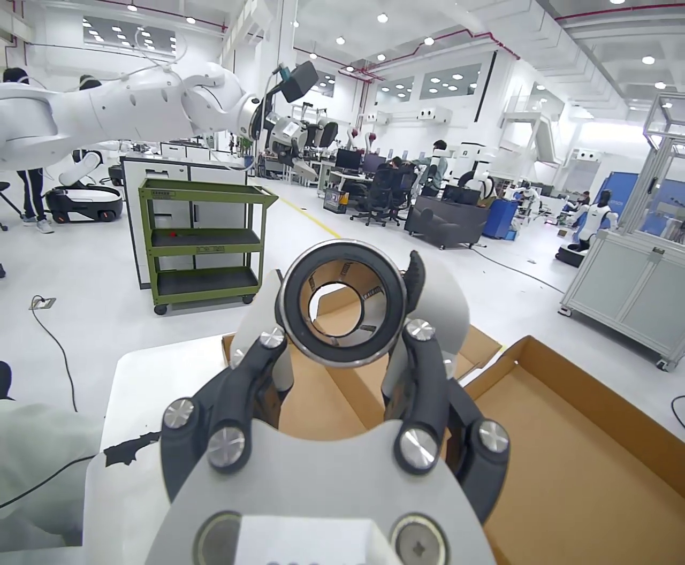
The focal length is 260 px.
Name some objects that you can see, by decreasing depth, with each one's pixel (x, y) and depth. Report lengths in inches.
white desk: [341, 178]; 151.3 in
computer monitor: [345, 159]; 149.3 in
computer monitor: [372, 161]; 148.5 in
black office chair: [375, 206]; 141.3 in
black office chair: [401, 192]; 140.9 in
computer monitor: [457, 195]; 120.1 in
white cabinet: [167, 214]; 60.6 in
green utility cart: [174, 254]; 54.2 in
white desk: [126, 507]; 12.3 in

